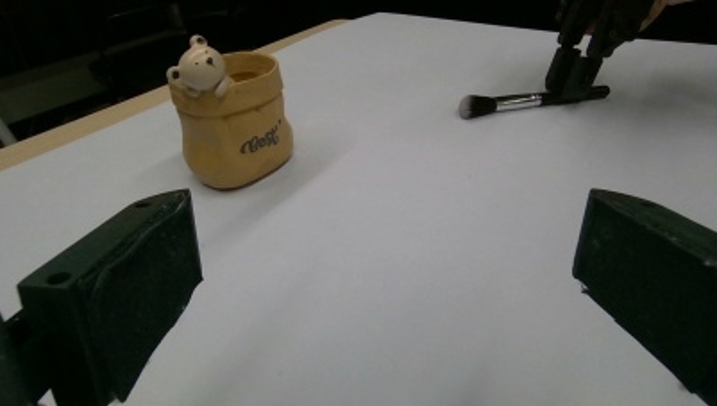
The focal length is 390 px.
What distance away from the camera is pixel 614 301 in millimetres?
82

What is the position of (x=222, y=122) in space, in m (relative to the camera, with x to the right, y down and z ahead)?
(-0.091, -0.054, 0.260)

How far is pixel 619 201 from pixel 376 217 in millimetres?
183

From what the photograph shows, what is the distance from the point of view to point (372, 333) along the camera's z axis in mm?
192

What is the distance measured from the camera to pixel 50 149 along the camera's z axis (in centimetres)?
39.1

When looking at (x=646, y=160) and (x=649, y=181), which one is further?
(x=646, y=160)

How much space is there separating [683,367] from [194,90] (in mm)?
257

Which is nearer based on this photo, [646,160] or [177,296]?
[177,296]

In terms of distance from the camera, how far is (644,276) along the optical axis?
0.244ft

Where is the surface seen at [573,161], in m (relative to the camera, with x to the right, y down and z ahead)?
(0.166, -0.032, 0.299)

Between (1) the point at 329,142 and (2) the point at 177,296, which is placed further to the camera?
(1) the point at 329,142

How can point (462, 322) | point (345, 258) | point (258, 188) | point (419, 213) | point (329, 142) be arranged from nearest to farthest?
1. point (462, 322)
2. point (345, 258)
3. point (419, 213)
4. point (258, 188)
5. point (329, 142)

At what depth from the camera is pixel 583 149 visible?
1.026 feet

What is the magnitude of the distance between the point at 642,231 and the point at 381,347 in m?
0.135

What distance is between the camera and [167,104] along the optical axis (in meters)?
0.425

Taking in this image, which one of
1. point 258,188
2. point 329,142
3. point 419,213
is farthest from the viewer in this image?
point 329,142

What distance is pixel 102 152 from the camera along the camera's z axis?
0.347 meters

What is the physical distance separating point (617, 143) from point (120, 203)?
0.394 meters

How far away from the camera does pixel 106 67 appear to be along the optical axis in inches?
43.09

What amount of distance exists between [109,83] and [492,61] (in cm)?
113.2

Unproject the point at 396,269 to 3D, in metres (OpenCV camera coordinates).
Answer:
(0.021, 0.038, 0.223)

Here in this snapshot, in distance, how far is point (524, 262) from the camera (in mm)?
223

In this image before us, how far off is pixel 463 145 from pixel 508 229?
0.104 metres
